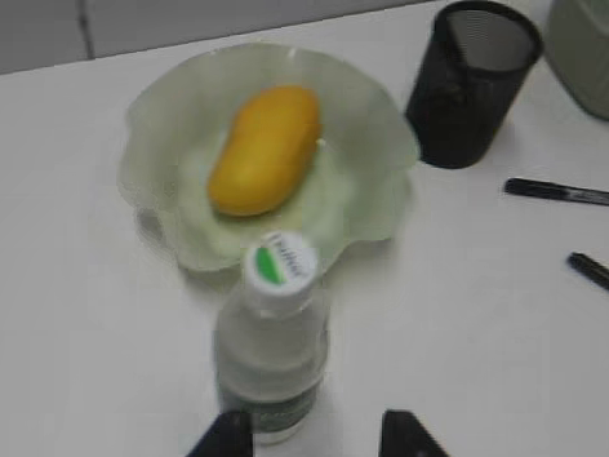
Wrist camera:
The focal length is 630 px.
Give me the width of the mango, please. Give it in centimeters. about 6.5 cm
How far apart are the bottle near (x=271, y=323) and the mango near (x=263, y=162) in real space, point to point? Give it in centimeters. about 19.4 cm
The mango: how long? Give it in centimeters. about 11.0 cm
